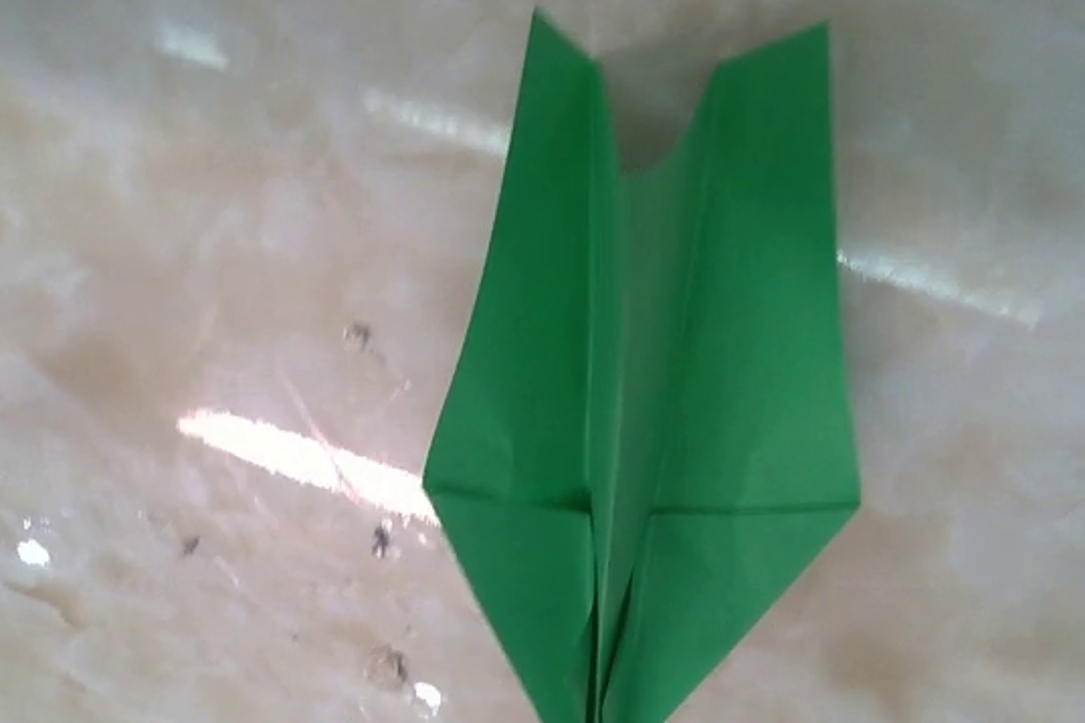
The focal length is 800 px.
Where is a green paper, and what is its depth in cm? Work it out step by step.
Position in the image: (641, 471)
Opposite edges: (441, 417), (851, 432)
Size in pixels = √((851 - 441)² + (432 - 417)²) = 410 px
Actual size ≈ 8.7 cm
Depth = focal length · actual size / size in pixels = 800 · 8.7 / 410 = 17.0 cm
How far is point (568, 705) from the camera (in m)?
0.19
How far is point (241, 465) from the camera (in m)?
0.21
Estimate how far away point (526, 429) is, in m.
0.17
